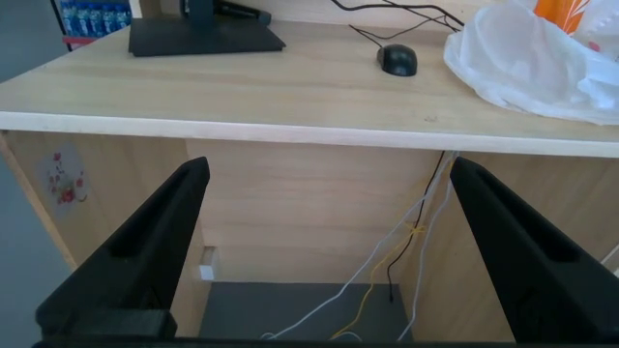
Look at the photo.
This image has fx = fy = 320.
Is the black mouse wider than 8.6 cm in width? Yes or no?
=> No
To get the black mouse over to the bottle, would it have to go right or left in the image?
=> left
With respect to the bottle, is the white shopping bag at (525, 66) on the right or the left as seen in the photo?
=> right
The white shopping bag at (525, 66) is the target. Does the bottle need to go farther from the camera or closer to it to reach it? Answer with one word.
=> closer
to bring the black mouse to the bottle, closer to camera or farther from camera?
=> farther
